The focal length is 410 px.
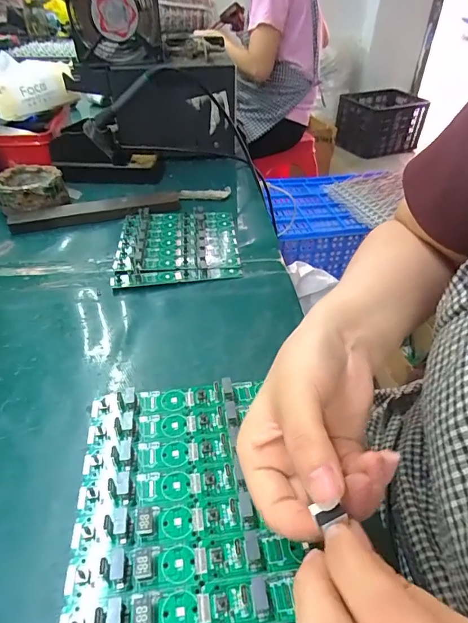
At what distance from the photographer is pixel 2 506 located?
26.0 cm

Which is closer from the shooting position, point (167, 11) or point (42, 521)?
point (42, 521)

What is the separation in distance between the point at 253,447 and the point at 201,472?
65mm

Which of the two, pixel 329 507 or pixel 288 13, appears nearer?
pixel 329 507

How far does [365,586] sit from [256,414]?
4.14 inches

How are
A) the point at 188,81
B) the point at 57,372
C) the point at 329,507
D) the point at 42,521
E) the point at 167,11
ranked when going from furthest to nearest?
the point at 167,11 → the point at 188,81 → the point at 57,372 → the point at 42,521 → the point at 329,507

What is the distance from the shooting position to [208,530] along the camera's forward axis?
235 mm

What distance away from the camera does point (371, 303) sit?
276mm

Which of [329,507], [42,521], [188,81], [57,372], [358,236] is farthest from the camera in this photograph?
[358,236]

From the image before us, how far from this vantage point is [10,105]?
60.8cm

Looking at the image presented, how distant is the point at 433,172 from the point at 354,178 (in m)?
1.139

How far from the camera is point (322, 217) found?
1.243 meters

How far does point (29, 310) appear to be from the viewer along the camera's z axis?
398 mm

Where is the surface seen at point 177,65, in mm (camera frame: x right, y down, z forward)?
(-83, -362, 607)

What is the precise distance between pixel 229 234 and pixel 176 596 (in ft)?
1.253

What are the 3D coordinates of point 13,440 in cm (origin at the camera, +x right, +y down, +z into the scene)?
(-15.7, 9.2, 29.4)

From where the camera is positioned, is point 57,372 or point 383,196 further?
point 383,196

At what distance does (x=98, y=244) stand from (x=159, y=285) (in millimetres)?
123

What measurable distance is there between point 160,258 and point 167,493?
0.276m

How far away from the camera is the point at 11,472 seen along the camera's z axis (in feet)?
0.905

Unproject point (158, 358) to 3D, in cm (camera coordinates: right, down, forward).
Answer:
(-6.5, 4.1, 35.7)

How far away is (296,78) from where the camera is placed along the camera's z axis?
1386 mm

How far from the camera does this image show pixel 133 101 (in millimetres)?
596
